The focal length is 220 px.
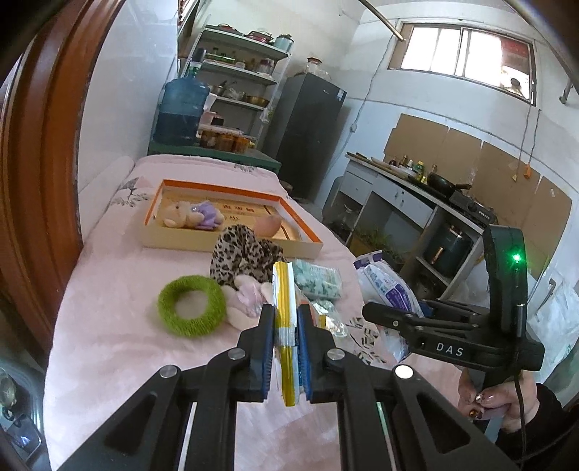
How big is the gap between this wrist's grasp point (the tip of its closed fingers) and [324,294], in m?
0.182

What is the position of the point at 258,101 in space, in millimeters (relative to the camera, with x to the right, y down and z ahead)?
(-295, -1575, 1911)

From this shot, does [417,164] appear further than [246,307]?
Yes

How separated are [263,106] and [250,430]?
8.201ft

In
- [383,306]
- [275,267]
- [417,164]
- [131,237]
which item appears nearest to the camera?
[275,267]

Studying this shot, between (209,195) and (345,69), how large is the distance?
2.988m

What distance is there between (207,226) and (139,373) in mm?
253

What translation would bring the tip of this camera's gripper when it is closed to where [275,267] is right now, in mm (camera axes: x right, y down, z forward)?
(-7, -26, 2)

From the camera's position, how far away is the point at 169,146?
0.975 metres

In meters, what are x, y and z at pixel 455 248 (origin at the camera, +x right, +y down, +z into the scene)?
(0.999, -0.029, 1.050)

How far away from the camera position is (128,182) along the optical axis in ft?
1.454

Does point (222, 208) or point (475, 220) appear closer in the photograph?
point (222, 208)

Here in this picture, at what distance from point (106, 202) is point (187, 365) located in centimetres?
40.7

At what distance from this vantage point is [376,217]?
63.72 inches

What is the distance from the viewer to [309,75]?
173.1 centimetres

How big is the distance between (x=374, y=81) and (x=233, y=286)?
9.061 feet

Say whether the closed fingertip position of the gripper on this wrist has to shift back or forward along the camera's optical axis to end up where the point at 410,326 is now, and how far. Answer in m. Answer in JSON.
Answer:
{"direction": "forward", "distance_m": 0.019}

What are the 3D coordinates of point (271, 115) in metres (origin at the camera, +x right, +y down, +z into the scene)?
(-0.171, -1.490, 2.080)

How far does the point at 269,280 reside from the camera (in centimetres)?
29.4

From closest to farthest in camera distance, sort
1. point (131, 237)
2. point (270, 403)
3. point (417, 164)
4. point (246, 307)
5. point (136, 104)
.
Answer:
point (270, 403) < point (246, 307) < point (131, 237) < point (136, 104) < point (417, 164)

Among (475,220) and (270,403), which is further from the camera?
(475,220)

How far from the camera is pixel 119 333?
0.158 meters

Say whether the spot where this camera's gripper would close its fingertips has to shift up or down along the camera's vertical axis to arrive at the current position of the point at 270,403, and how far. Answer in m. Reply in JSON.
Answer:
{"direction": "down", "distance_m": 0.096}

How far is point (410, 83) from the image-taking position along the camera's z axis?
4.879 ft

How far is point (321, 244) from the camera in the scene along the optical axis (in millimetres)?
397

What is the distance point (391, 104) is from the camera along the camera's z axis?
172.9 centimetres

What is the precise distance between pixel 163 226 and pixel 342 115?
2707 mm
